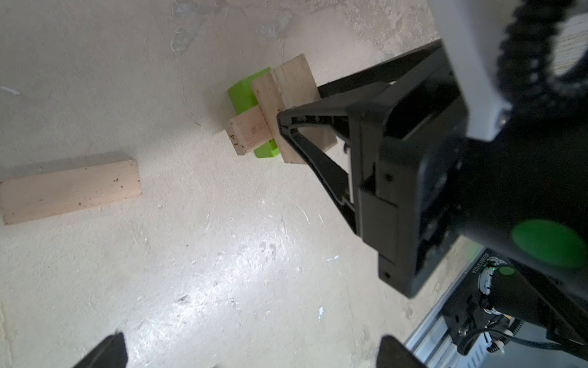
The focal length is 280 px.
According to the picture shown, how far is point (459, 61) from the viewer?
3.31 inches

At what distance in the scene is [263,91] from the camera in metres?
0.18

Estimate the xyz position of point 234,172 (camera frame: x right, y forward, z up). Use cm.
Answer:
(-5.2, 22.8, 0.9)

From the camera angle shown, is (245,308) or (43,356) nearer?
(43,356)

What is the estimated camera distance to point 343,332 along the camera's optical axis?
0.999 ft

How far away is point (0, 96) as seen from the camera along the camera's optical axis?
139mm

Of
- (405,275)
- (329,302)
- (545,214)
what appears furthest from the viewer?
(329,302)

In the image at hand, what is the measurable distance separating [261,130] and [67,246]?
0.15 metres

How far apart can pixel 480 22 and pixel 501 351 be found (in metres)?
0.55

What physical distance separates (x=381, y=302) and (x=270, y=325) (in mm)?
143

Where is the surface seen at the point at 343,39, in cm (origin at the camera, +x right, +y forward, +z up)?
(5.0, 29.4, 14.3)

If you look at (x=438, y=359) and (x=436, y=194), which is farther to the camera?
(x=438, y=359)

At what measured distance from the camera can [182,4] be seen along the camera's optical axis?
0.649ft

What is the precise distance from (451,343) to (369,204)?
40.2 cm

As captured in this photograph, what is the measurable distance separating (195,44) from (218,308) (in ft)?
0.66

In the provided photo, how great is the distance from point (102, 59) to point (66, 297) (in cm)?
15.1

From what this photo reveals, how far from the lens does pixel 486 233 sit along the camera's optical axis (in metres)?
0.10

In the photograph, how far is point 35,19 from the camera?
5.76 inches

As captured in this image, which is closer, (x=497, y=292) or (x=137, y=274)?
(x=137, y=274)

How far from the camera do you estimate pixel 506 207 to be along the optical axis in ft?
0.31

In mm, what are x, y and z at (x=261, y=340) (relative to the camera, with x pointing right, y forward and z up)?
(-31, 250, -128)

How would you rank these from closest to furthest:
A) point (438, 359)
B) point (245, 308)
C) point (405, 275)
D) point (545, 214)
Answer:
point (545, 214) → point (405, 275) → point (245, 308) → point (438, 359)

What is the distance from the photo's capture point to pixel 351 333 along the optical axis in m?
0.31
